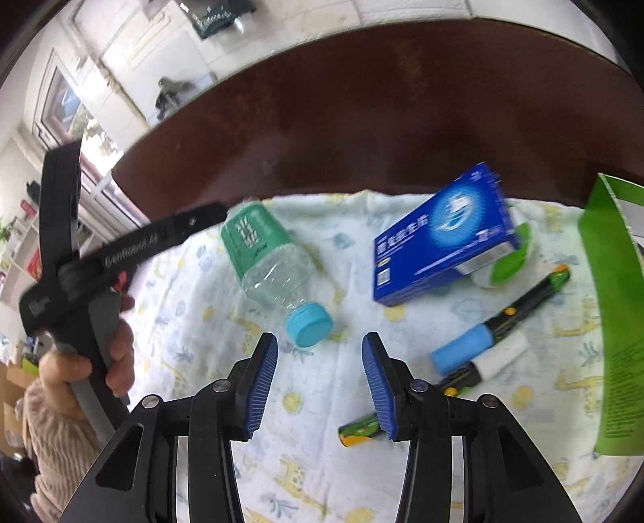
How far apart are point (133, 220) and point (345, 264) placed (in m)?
2.129

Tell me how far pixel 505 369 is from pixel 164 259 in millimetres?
435

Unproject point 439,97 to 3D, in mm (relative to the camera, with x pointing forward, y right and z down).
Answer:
(116, 77, -116)

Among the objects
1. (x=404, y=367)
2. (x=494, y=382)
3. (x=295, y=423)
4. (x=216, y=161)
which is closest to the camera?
(x=404, y=367)

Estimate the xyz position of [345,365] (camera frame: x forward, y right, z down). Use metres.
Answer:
(0.165, 0.017, 0.063)

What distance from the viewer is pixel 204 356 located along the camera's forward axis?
213mm

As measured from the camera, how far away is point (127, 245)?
102mm

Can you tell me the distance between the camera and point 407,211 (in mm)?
199

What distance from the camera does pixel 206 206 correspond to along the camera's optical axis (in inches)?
6.33

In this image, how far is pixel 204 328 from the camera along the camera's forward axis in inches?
9.11

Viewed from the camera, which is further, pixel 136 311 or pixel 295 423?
pixel 136 311

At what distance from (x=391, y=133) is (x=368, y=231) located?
0.290 ft

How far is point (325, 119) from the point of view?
6.19 inches

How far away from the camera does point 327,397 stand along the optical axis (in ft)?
0.516

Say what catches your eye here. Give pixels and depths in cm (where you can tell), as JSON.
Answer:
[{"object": "green-and-white container", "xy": [507, 262]}, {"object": "blue cap", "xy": [309, 324], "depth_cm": 14.8}]

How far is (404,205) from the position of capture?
196mm

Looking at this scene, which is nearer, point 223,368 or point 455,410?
point 455,410

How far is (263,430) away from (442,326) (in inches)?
5.95
